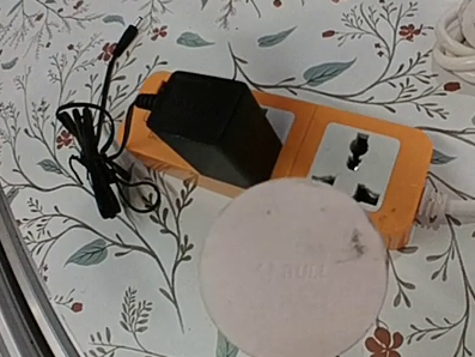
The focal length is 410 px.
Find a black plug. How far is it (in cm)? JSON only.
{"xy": [208, 126], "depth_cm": 13.6}
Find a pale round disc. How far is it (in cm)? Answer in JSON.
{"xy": [292, 272], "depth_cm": 7.3}
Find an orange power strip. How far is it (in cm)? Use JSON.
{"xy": [409, 191], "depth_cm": 16.1}
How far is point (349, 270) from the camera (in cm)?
7.3
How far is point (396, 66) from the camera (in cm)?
22.4
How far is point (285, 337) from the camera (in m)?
0.071
